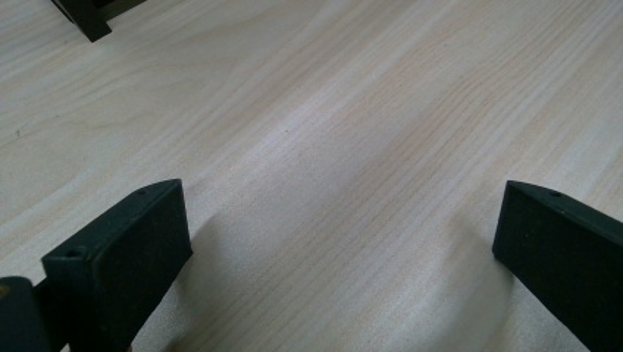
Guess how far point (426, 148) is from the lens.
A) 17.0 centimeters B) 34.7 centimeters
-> A)
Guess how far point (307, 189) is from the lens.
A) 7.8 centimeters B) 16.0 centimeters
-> B)
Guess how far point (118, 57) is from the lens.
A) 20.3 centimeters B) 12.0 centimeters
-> A)
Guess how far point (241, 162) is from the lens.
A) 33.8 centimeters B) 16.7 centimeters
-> B)
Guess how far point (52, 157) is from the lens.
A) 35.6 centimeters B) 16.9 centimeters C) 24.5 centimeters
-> B)
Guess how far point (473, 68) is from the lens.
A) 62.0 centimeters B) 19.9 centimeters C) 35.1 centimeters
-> B)
